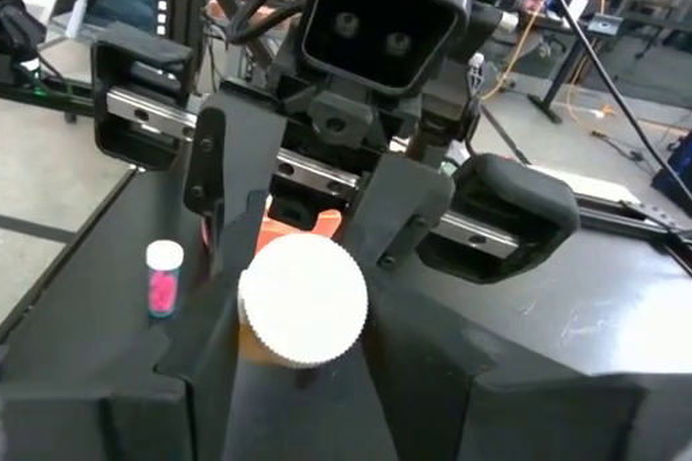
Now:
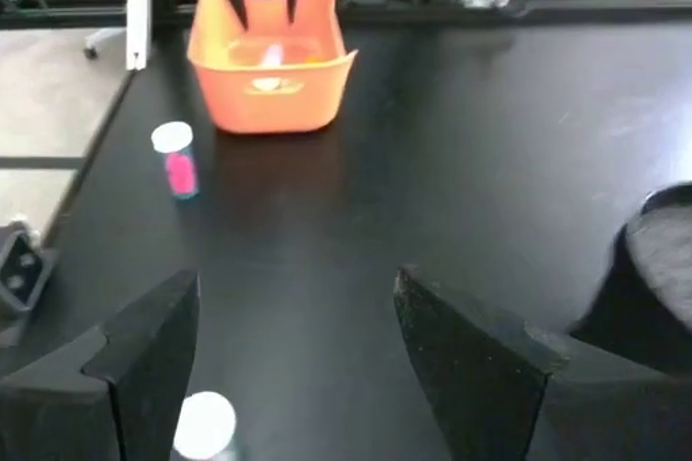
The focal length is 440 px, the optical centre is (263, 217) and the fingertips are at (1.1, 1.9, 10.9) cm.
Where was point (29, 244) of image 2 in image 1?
out of view
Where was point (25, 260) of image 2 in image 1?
out of view
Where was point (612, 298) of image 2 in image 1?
out of view
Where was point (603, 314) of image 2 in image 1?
out of view
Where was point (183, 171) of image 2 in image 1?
[165, 289]
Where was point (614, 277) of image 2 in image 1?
out of view
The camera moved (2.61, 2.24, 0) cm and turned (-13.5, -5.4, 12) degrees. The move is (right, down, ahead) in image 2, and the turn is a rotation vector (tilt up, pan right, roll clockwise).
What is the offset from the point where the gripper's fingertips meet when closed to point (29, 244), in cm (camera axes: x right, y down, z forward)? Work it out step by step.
In image 1: out of view, so can't triangulate
Estimated depth ≈ 30.0 cm
Right of the camera ≈ -16.1 cm
Down from the camera ≈ 1.8 cm
From the fingertips = (right, down, depth) − fingertips = (-16.1, 1.8, 30.0) − (1.1, 1.9, 10.9) = (-17.2, -0.1, 19.1) cm
If I closed now, would that point be between the fingertips? no
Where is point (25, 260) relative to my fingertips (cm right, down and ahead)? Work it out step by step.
In image 1: out of view, so can't triangulate
Estimated depth ≈ 29.4 cm
Right of the camera ≈ -16.1 cm
Down from the camera ≈ 2.9 cm
From the fingertips = (right, down, depth) − fingertips = (-16.1, 2.9, 29.4) − (1.1, 1.9, 10.9) = (-17.2, 1.0, 18.5) cm
If I closed now, would that point be between the fingertips? no
